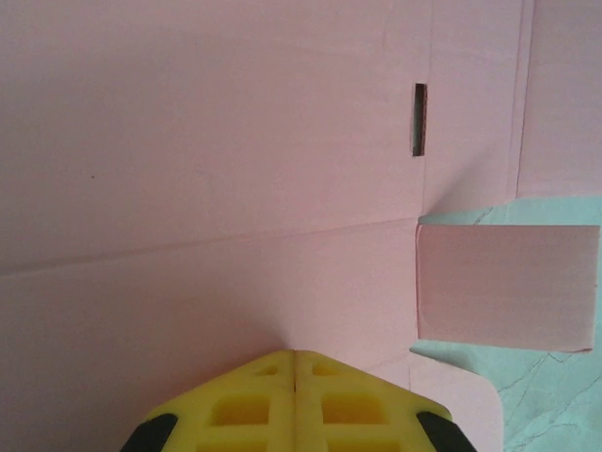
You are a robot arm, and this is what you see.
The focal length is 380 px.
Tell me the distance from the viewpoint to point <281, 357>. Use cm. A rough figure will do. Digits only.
8
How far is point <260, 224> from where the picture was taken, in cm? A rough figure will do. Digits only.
9
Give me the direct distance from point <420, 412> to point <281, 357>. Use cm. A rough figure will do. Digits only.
3
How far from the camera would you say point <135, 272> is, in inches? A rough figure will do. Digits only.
3
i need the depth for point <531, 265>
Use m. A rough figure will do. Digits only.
0.10
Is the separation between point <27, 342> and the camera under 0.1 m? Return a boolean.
True
